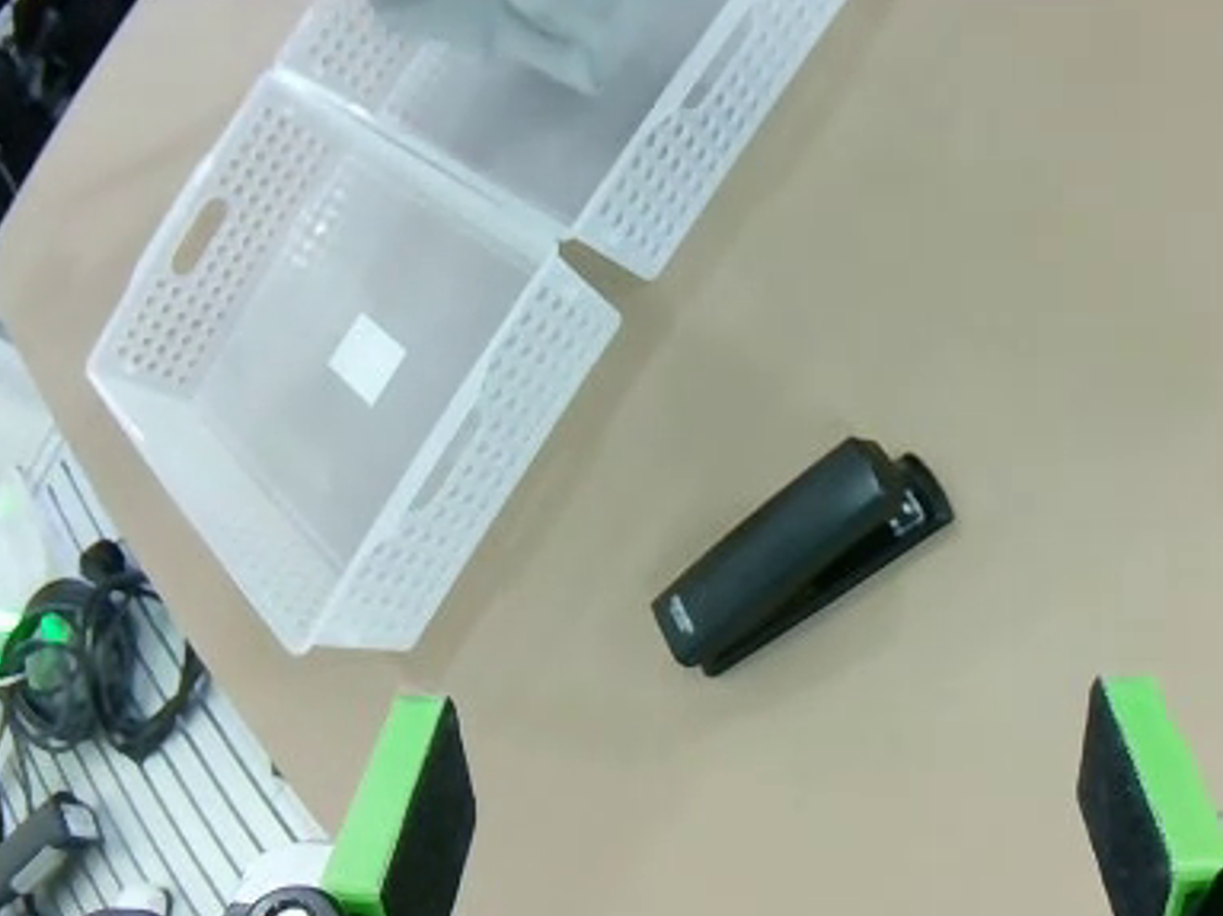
How long is the black stapler please (centimeters)? Answer in JSON. -> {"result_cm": 11.9}
Tell me how far into the scene the black stapler sits, measured from the camera. Give it in centimeters. Answer in JSON. -> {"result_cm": 41.7}
